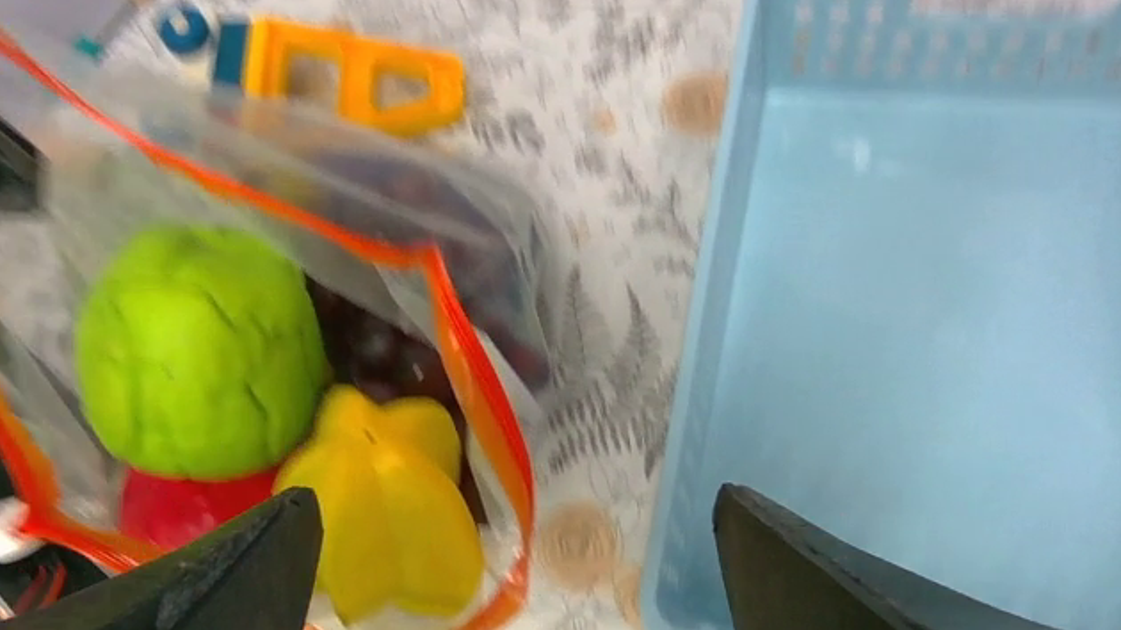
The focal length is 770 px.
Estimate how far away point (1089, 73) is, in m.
0.341
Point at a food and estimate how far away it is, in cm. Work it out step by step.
Position in the image: (200, 362)
Edge pixels: (202, 228), (202, 479)
Apparent size = 479 - 228 = 251 px
True size ~ 6.8 cm
Depth = focal length * true size / apparent size = 770 * 6.8 / 251 = 20.9 cm
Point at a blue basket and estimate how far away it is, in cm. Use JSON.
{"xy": [975, 365], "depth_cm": 33.4}
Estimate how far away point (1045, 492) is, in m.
0.314
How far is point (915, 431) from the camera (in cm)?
33.3
